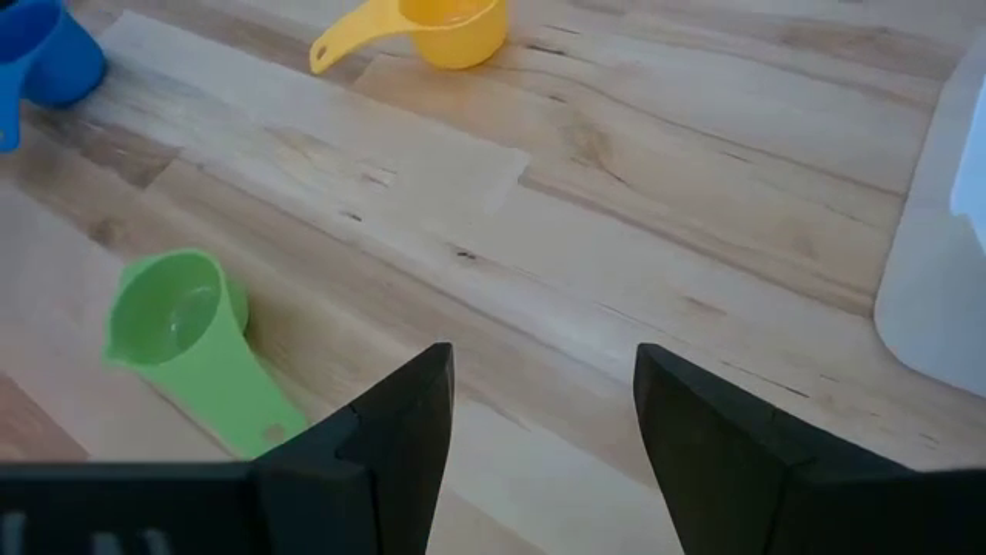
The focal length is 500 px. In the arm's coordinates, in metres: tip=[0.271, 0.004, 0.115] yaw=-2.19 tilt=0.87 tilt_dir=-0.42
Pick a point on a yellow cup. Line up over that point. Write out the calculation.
Yellow cup: at (456, 28)
Going straight down, the gripper lands at: (589, 456)
Offset right in the picture ≈ -0.057 m
Offset up in the picture ≈ 0.243 m
Picture right, in the arm's axes = (cos(yaw), sin(yaw)) = (cos(-2.19), sin(-2.19)) = (-0.580, -0.814)
Picture up, in the arm's axes = (-sin(yaw), cos(yaw)) = (0.814, -0.580)
Move = offset right · picture right + offset up · picture up = -0.057 · (-0.580, -0.814) + 0.243 · (0.814, -0.580) = (0.231, -0.095) m
Goal = tip + move = (0.271, 0.004) + (0.231, -0.095) = (0.502, -0.091) m
Length of the move = √(0.231² + (-0.095)²) = 0.250 m
Lined up before moving (within 0.02 m)? 0.250 ≥ 0.02, so no
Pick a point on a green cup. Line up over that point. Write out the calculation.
Green cup: at (176, 322)
Going straight down, the gripper lands at: (589, 456)
Offset right in the picture ≈ -0.223 m
Offset up in the picture ≈ 0.075 m
Picture right, in the arm's axes = (cos(yaw), sin(yaw)) = (cos(-2.19), sin(-2.19)) = (-0.580, -0.814)
Picture up, in the arm's axes = (-sin(yaw), cos(yaw)) = (0.814, -0.580)
Move = offset right · picture right + offset up · picture up = -0.223 · (-0.580, -0.814) + 0.075 · (0.814, -0.580) = (0.190, 0.138) m
Goal = tip + move = (0.271, 0.004) + (0.190, 0.138) = (0.461, 0.142) m
Length of the move = √(0.190² + 0.138²) = 0.235 m
Lined up before moving (within 0.02 m)? 0.235 ≥ 0.02, so no
